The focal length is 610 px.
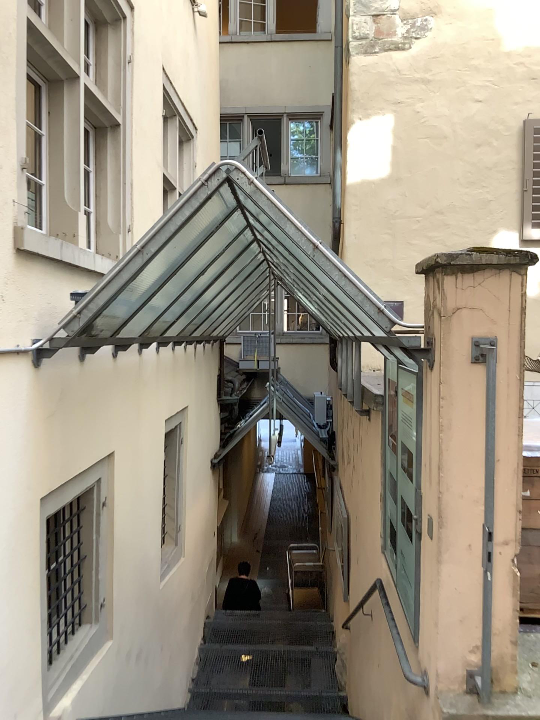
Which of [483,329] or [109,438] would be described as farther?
[109,438]

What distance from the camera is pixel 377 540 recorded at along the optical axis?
4281 millimetres

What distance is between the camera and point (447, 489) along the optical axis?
8.09ft

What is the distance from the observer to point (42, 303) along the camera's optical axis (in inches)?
116

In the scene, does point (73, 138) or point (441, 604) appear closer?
point (441, 604)

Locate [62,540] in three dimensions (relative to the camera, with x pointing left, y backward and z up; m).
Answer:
(1.28, -3.70, -1.12)

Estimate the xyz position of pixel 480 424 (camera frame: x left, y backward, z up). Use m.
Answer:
(-0.84, -2.43, -0.27)

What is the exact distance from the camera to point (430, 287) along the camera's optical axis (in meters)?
2.42

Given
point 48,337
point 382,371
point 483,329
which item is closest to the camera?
point 483,329

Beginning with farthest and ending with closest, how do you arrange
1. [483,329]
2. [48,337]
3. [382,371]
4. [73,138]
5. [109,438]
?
[382,371] → [109,438] → [73,138] → [48,337] → [483,329]

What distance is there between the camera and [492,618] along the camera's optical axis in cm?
245

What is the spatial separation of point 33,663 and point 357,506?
110 inches

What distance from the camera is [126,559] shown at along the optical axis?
472 centimetres

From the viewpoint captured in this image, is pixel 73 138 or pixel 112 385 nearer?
pixel 73 138

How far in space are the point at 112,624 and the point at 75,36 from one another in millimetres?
3910

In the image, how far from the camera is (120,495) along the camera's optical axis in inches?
177

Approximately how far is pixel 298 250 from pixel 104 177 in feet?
6.90

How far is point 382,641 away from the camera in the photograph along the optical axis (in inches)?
157

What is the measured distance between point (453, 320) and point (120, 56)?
3686 millimetres

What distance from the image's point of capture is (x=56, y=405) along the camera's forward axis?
10.3 feet

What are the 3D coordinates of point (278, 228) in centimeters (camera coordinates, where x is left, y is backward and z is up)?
(-4, -293, 63)

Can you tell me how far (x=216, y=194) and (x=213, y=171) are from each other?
24 centimetres

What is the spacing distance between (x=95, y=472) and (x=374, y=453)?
6.60 ft
